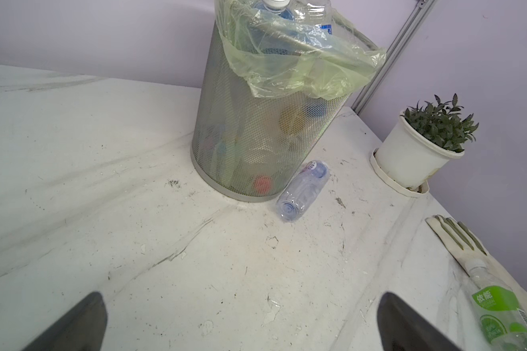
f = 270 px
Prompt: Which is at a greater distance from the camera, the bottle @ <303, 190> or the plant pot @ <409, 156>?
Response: plant pot

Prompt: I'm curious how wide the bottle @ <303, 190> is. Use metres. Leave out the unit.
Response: 0.054

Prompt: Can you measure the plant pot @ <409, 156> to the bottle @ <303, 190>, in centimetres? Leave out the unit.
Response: 34.4

